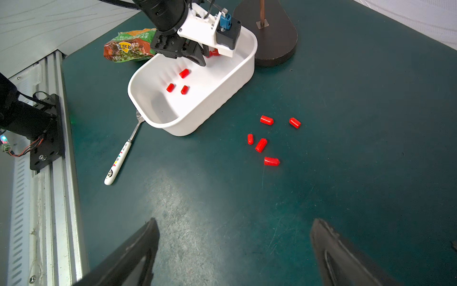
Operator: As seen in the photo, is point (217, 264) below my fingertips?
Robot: yes
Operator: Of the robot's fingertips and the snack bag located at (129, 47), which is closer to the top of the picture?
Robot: the snack bag located at (129, 47)
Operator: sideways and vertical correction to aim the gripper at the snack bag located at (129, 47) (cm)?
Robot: left by 24.4 centimetres, then up by 10.2 centimetres
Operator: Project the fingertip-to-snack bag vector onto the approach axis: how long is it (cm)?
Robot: 36.3 centimetres
